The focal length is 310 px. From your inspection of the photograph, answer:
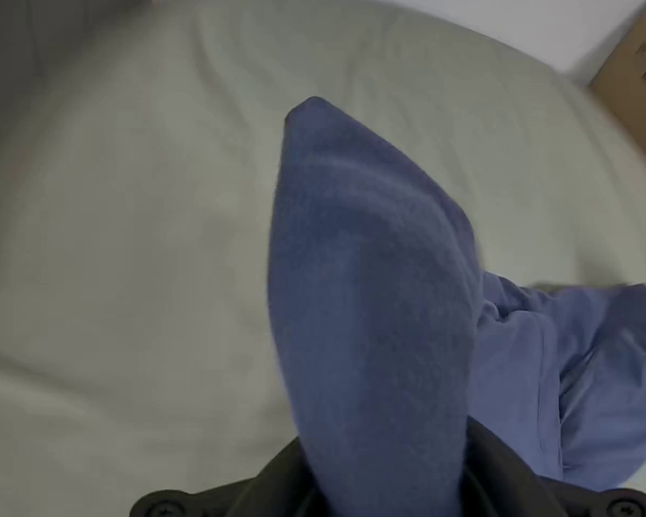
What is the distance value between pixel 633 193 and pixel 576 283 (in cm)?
38.0

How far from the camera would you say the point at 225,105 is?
323mm

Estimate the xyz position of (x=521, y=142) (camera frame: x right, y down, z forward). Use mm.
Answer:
(277, -174, 356)

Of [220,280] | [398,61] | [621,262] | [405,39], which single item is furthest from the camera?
[405,39]

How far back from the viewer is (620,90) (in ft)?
1.900

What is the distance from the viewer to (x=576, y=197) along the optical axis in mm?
309

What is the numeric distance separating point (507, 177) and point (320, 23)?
0.484 meters

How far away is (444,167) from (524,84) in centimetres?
47.7

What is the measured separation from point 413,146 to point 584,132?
48.5cm

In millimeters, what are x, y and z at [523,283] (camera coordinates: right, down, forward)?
(176, 22, 230)

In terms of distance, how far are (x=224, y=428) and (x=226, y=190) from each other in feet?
0.614

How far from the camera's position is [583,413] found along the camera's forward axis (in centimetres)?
15.3

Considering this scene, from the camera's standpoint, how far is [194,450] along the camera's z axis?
0.164 m

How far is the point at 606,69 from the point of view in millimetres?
623

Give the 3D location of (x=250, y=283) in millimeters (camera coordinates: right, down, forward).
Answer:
(-53, 17, 221)

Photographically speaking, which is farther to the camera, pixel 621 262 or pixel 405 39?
pixel 405 39

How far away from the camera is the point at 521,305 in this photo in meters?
0.208

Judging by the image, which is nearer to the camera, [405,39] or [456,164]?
[456,164]

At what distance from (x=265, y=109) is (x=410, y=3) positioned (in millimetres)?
725

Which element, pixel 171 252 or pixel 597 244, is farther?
pixel 597 244

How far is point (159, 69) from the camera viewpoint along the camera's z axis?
0.373 meters

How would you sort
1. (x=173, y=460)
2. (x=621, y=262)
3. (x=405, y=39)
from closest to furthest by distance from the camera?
(x=173, y=460)
(x=621, y=262)
(x=405, y=39)

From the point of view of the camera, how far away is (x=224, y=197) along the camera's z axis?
0.256 meters
